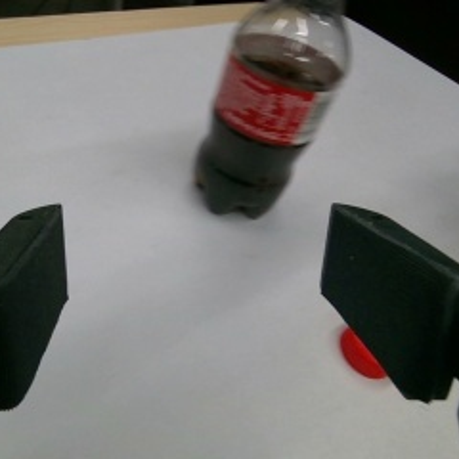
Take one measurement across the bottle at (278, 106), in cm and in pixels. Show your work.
Actual size: about 5.8 cm
Edge pixels: (219, 89), (320, 119)
Size in the image = sqrt((320 - 219)^2 + (119 - 89)^2) = 105 px
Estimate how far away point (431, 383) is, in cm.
7.6
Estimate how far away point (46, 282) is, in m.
0.09
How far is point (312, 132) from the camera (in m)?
0.23
